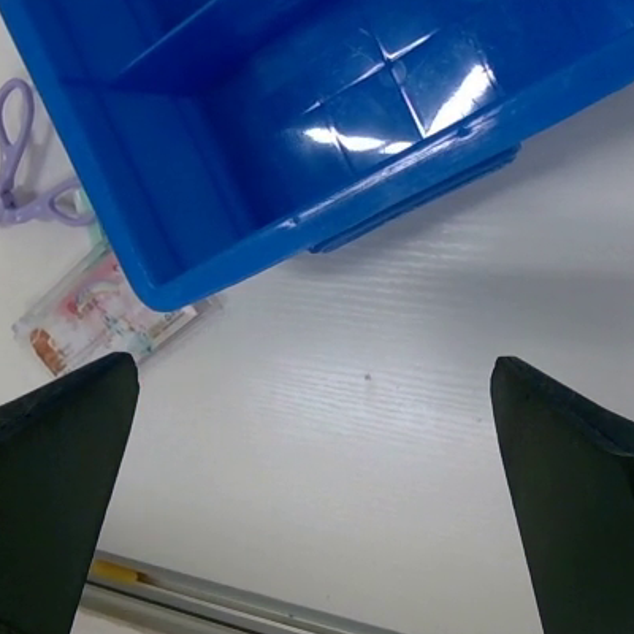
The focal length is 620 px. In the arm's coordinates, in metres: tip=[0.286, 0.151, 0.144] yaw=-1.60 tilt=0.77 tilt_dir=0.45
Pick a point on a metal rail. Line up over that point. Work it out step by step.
Metal rail: pixel (292, 628)
Spot straight below the gripper: (450, 277)
Gap right in the picture: about -0.083 m
Gap up in the picture: about -0.206 m
Picture right, in the arm's axes = (cos(yaw), sin(yaw)) = (cos(-1.60), sin(-1.60)) = (-0.029, -1.000)
Picture up, in the arm's axes = (-sin(yaw), cos(yaw)) = (1.000, -0.029)
Move = gap right * picture right + gap up * picture up = -0.083 * (-0.029, -1.000) + (-0.206) * (1.000, -0.029) = (-0.204, 0.089) m
New position = tip + move = (0.286, 0.151) + (-0.204, 0.089) = (0.082, 0.240) m
Length of the move = sqrt((-0.204)^2 + 0.089^2) = 0.223 m
Lined up already (within 0.02 m)? 0.223 >= 0.02, so no
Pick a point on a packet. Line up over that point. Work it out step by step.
Packet: pixel (108, 317)
Spot straight below the gripper: (450, 277)
Gap right in the picture: about -0.174 m
Gap up in the picture: about -0.031 m
Picture right, in the arm's axes = (cos(yaw), sin(yaw)) = (cos(-1.60), sin(-1.60)) = (-0.029, -1.000)
Picture up, in the arm's axes = (-sin(yaw), cos(yaw)) = (1.000, -0.029)
Move = gap right * picture right + gap up * picture up = -0.174 * (-0.029, -1.000) + (-0.031) * (1.000, -0.029) = (-0.026, 0.175) m
New position = tip + move = (0.286, 0.151) + (-0.026, 0.175) = (0.260, 0.326) m
Length of the move = sqrt((-0.026)^2 + 0.175^2) = 0.177 m
Lined up already (within 0.02 m)? 0.177 >= 0.02, so no
